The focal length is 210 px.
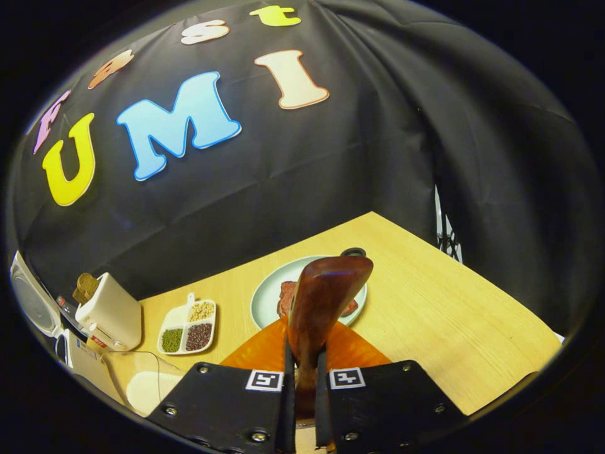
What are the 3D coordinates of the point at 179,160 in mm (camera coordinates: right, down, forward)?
(-336, -207, 454)

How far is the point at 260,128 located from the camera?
48.7 centimetres

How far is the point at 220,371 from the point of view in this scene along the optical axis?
0.197ft

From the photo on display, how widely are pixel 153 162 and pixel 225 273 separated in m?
0.41

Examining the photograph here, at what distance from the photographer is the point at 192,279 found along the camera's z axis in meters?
0.55

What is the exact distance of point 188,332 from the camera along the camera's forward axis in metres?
0.29

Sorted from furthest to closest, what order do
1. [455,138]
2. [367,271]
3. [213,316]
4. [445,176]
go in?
[445,176] → [455,138] → [213,316] → [367,271]

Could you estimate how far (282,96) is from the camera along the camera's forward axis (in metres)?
0.47

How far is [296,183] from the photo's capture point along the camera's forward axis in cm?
55.0

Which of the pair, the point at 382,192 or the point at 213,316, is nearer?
the point at 213,316

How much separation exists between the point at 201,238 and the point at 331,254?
36.6 cm

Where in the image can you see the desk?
[466, 315]

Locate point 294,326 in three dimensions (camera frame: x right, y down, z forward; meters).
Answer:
(-0.004, 0.053, 0.085)

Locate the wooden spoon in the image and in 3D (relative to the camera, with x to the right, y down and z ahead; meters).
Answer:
[319, 309], at (0.007, 0.038, 0.076)

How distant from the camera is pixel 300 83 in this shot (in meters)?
0.46

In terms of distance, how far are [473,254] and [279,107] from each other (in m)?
0.82

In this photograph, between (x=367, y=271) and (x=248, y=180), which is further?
(x=248, y=180)

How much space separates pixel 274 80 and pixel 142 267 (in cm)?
76.1

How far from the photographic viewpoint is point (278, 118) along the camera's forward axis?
0.49m
